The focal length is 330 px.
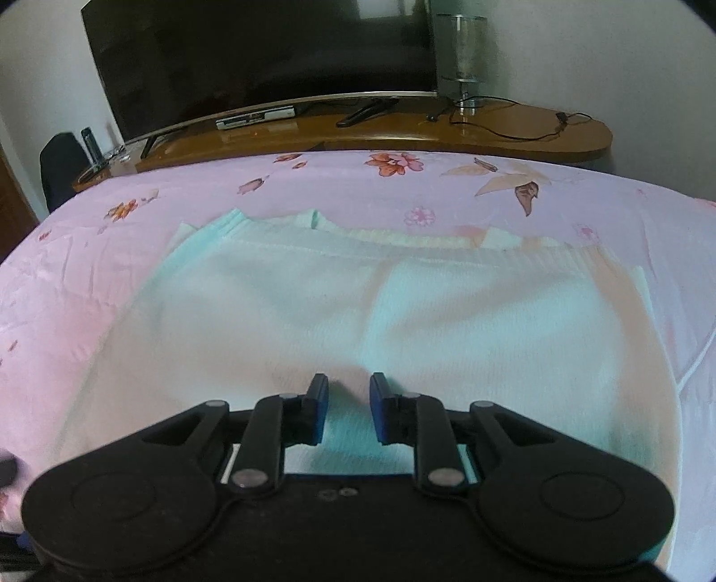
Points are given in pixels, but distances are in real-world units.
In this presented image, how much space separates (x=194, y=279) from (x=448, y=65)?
0.797 m

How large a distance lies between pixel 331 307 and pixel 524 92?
0.987 m

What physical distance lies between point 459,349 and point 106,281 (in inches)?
13.28

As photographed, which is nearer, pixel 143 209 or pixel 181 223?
pixel 181 223

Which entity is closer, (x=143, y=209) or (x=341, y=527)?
(x=341, y=527)

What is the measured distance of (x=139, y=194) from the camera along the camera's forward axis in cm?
43.1

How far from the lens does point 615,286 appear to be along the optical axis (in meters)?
0.187

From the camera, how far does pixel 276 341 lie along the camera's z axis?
0.199 m

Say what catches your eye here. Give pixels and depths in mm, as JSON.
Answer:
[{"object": "garment", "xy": [313, 305], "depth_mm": 216}, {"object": "bedsheet", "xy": [448, 188], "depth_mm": 303}, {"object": "wooden shelf", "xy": [448, 130], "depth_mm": 631}, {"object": "television", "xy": [260, 58], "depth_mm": 690}]

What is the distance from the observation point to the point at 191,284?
0.250 metres

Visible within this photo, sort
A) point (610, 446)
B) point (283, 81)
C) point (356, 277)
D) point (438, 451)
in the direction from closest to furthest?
point (438, 451) → point (610, 446) → point (356, 277) → point (283, 81)

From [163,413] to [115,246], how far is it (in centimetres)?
27.6

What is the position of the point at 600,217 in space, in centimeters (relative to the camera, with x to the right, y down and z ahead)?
(24.8, -8.7, 25.0)

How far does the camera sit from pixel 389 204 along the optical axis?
0.293 m

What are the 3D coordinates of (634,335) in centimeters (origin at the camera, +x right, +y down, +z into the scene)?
(18.9, 1.9, 15.9)

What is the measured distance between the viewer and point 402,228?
266 millimetres

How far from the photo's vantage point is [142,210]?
15.11 inches

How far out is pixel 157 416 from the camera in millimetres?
169
